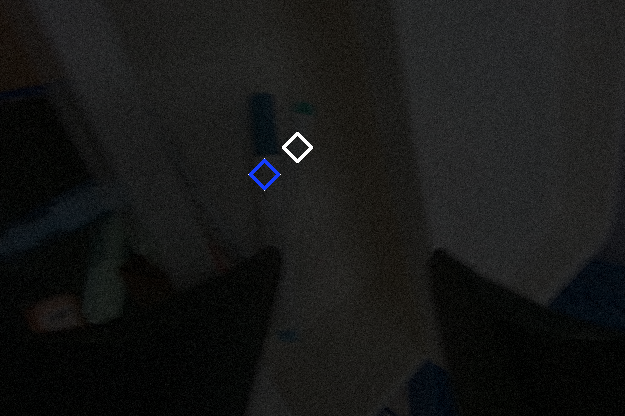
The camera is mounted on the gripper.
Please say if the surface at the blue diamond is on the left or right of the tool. left
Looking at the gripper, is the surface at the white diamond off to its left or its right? left
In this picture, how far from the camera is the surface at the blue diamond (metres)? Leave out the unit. 0.190
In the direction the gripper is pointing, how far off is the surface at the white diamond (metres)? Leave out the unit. 0.072
